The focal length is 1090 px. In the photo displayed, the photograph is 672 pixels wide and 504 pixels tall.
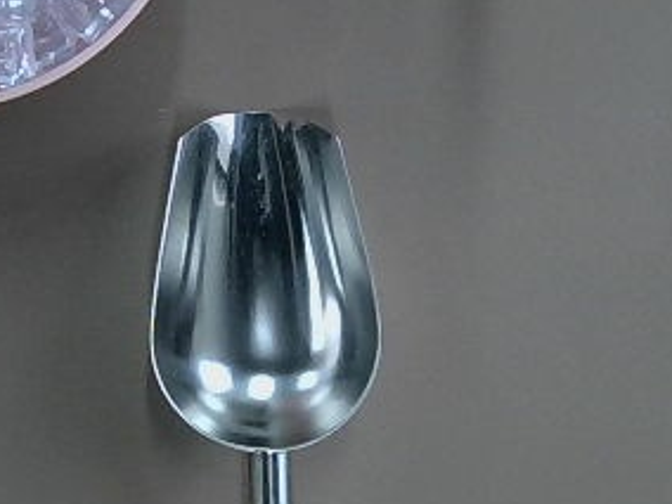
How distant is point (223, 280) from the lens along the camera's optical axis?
463 millimetres

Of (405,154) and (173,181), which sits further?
(405,154)

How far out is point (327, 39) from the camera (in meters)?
0.492

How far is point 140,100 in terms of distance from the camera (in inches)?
19.01

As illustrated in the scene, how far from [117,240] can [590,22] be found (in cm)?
23.2

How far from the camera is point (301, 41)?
49.1cm

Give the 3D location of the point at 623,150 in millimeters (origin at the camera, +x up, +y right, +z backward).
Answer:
(45, 129, -513)

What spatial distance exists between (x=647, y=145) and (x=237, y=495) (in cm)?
24.6

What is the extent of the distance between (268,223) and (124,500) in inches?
5.75

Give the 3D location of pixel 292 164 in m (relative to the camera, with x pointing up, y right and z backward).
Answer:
(0.038, -0.019, -0.475)

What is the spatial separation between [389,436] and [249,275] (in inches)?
4.22

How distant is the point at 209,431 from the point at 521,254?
6.59 inches

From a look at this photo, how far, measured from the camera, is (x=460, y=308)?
1.671ft

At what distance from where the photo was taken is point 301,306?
18.43 inches

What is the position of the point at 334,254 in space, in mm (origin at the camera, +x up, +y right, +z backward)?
(-1, -1, -472)

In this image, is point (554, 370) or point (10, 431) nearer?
point (10, 431)

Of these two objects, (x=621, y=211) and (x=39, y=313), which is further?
(x=621, y=211)

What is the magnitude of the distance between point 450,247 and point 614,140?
8.7 centimetres

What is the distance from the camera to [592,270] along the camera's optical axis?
51.6cm

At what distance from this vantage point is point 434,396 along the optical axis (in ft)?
1.675

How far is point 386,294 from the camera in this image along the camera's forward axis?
505 mm
